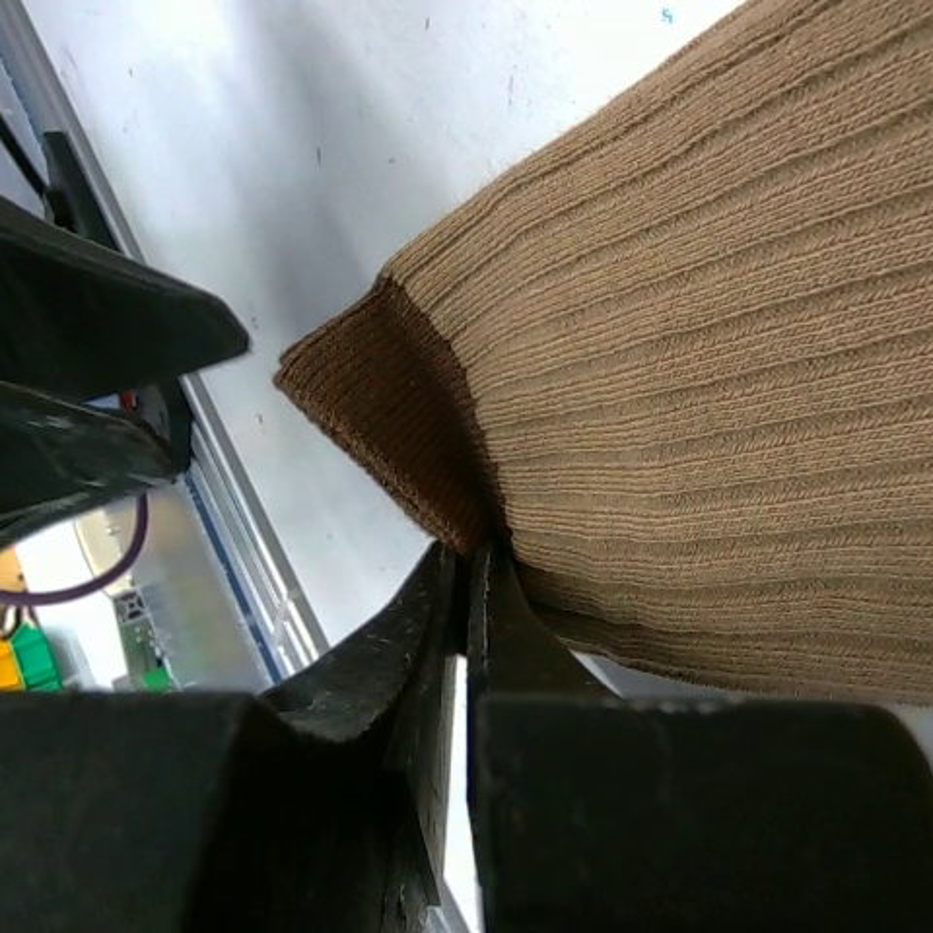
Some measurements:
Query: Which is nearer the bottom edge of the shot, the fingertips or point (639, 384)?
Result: the fingertips
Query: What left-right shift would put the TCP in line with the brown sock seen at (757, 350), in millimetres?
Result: right: 34
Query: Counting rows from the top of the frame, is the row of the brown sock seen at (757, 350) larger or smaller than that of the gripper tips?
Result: smaller
